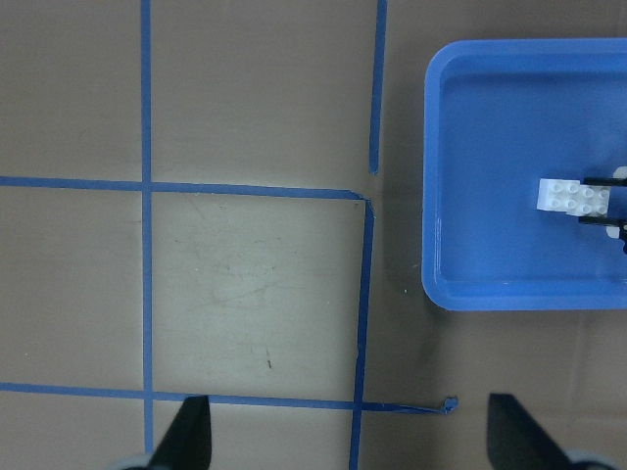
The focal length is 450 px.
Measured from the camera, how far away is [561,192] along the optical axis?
46.1 centimetres

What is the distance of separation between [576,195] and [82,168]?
51.8cm

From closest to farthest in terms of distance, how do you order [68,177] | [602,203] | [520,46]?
[520,46], [602,203], [68,177]

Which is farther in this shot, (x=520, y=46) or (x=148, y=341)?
(x=148, y=341)

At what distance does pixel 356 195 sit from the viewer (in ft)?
1.599

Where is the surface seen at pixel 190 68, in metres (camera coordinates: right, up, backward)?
(-0.130, 0.176, -0.473)

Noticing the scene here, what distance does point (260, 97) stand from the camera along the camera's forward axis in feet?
1.559

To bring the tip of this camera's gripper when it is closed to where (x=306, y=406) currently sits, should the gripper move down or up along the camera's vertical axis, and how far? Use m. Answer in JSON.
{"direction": "down", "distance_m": 0.138}

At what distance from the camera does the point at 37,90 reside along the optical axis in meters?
0.480

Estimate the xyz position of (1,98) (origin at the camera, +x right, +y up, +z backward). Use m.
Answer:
(-0.335, 0.148, -0.481)

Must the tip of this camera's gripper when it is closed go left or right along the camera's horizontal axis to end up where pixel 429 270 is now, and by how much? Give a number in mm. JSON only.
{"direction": "right", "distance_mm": 104}

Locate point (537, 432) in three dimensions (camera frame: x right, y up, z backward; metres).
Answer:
(0.058, -0.051, -0.119)

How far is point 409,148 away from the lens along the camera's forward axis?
0.478m

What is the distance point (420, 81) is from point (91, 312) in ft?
1.442

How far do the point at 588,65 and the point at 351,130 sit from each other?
0.245m

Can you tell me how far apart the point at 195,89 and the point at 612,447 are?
616mm

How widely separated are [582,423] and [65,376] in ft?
1.958

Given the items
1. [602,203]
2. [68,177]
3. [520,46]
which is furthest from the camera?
[68,177]

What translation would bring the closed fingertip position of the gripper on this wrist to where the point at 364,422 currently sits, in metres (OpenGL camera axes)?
(0.044, -0.157, -0.364)

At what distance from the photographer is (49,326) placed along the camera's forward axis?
0.517m

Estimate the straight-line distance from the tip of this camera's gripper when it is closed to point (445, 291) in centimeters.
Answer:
33.7

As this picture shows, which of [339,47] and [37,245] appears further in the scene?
[37,245]

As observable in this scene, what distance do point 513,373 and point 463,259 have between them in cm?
14.4

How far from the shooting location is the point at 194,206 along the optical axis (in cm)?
49.3

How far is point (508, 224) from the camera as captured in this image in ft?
1.595

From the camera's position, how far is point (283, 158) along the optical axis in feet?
1.586

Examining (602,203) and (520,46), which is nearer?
(520,46)
